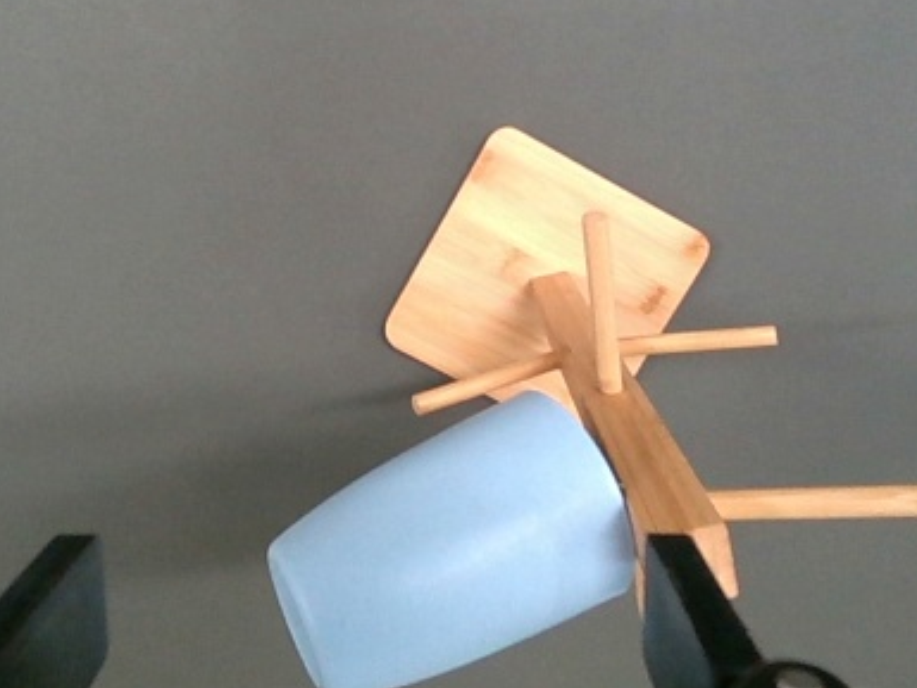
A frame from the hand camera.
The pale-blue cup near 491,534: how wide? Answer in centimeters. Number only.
7.0

